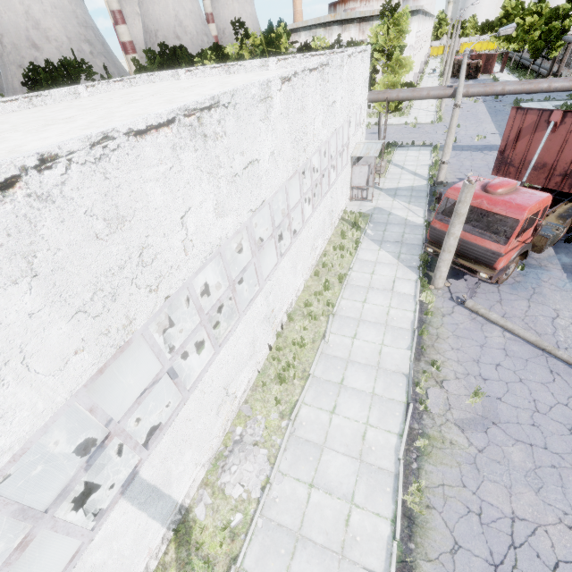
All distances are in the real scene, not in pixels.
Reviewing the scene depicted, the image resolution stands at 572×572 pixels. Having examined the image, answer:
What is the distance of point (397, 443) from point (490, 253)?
24.1 ft

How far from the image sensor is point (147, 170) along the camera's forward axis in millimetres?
4500

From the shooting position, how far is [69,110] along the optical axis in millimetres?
13750

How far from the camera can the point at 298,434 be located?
827cm

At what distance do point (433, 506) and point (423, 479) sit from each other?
546 millimetres

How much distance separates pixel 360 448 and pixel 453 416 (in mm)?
2862

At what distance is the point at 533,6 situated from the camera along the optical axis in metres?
47.2

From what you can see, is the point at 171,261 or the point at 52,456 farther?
the point at 52,456

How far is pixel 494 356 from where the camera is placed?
9.50m

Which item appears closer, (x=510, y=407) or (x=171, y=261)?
(x=171, y=261)

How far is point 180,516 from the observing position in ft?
23.0

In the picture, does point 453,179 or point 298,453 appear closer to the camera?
point 298,453

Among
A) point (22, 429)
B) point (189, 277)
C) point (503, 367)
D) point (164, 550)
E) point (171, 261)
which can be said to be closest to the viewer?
point (22, 429)

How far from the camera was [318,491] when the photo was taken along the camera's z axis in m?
7.19

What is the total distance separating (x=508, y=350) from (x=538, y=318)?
2.19m

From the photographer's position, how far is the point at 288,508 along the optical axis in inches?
275

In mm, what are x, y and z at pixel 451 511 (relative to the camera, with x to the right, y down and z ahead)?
(3834, 5218, 6613)

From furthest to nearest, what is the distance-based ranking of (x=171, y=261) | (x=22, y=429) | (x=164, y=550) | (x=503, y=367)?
(x=503, y=367) > (x=164, y=550) > (x=171, y=261) > (x=22, y=429)

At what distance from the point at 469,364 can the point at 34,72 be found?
36469 millimetres

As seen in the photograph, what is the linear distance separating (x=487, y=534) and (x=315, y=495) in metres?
3.77

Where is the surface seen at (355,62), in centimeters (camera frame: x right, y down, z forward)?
(360, -1163, 1486)

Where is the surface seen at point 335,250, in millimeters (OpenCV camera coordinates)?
(2626, -1869, 15141)

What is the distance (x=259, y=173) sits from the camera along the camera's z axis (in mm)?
7746
